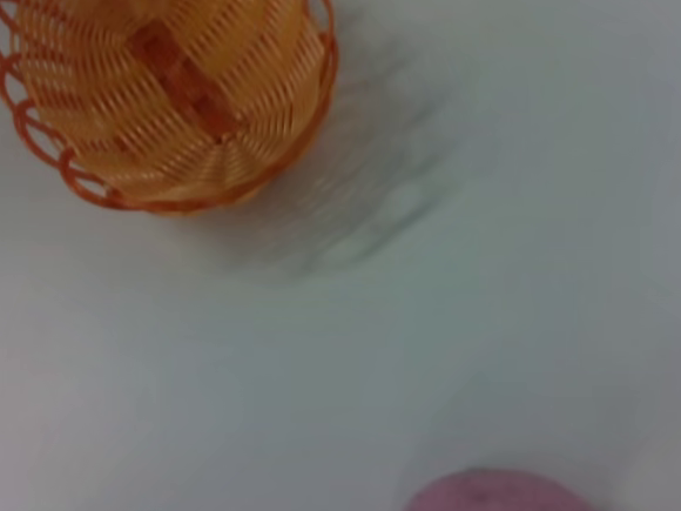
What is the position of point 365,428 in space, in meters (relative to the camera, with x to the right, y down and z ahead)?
(0.009, 0.058, 0.241)

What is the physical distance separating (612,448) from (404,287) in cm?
8.5

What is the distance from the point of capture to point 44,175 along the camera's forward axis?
31.2cm

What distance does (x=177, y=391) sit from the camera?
10.23 inches

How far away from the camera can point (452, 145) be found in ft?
0.91

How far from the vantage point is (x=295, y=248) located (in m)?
0.27

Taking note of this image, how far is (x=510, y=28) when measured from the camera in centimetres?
29.2

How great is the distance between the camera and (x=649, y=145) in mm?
260

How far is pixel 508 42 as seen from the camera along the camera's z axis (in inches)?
11.41

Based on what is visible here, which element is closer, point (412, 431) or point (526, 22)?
point (412, 431)

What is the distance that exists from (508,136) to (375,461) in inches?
5.14

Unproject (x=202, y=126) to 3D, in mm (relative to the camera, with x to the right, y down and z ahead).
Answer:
(-57, -54, 296)

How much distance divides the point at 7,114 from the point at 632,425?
11.49 inches

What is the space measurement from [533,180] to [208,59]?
0.484 feet

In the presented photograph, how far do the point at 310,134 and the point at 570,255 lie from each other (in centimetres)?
10.7

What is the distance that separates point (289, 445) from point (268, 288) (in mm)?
59

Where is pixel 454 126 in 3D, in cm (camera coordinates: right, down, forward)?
(4.5, -5.1, 28.0)

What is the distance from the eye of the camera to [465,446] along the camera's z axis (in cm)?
23.2

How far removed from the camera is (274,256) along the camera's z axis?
0.27 m

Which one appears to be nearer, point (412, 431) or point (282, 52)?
point (412, 431)

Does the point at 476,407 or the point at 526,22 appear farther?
the point at 526,22
